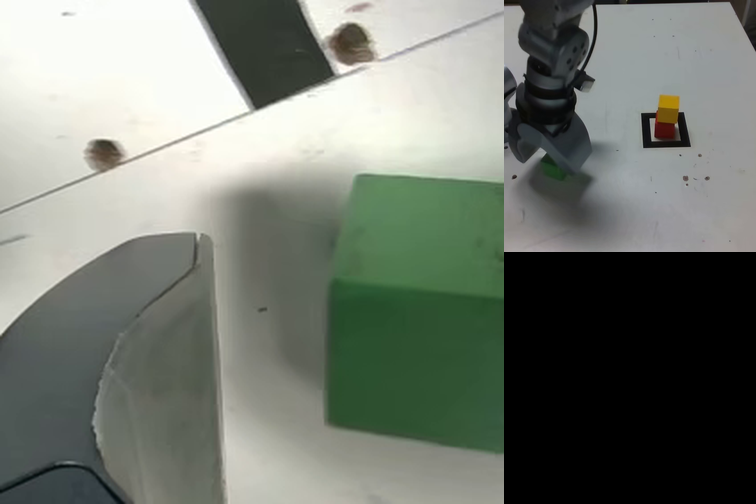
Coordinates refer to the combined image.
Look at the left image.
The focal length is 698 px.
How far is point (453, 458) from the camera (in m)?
0.202
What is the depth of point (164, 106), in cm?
15.7
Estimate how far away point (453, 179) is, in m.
0.148
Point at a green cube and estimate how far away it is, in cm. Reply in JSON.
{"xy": [444, 312], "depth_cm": 12.2}
